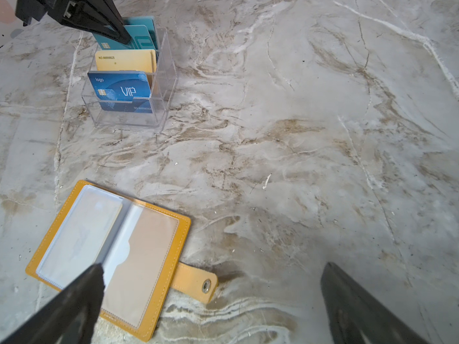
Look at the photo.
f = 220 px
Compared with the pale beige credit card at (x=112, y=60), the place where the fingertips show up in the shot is lower.
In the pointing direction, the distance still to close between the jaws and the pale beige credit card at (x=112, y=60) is 25.9 cm.
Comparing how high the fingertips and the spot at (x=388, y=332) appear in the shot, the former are higher.
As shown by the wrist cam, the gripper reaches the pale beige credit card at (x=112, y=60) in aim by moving up.
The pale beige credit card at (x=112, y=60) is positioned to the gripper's left.
